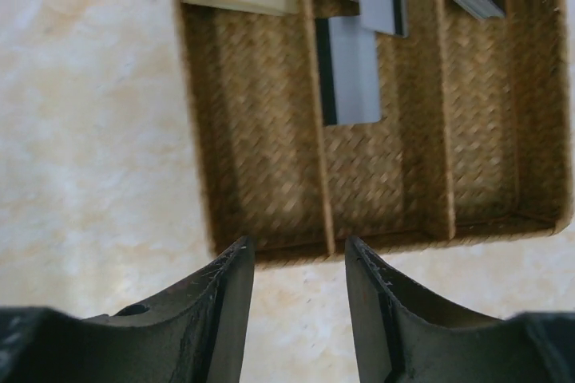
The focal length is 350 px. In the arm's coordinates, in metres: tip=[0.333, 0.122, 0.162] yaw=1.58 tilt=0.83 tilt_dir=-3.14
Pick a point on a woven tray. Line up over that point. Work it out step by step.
Woven tray: at (446, 175)
Spot straight below the gripper: (300, 210)
Gap right in the image ≈ 0.099 m
Gap up in the image ≈ 0.030 m
Image right, in the arm's axes = (cos(yaw), sin(yaw)) = (cos(1.58), sin(1.58)) = (-0.009, 1.000)
Image up, in the arm's axes = (-sin(yaw), cos(yaw)) = (-1.000, -0.009)
Move = gap right × image right + gap up × image up = 0.099 × (-0.009, 1.000) + 0.030 × (-1.000, -0.009) = (-0.031, 0.099) m
New position = tip + move = (0.333, 0.122) + (-0.031, 0.099) = (0.302, 0.221) m
Length of the move = √((-0.031)² + 0.099²) = 0.104 m
Already lined up (within 0.02 m)? 0.104 ≥ 0.02, so no
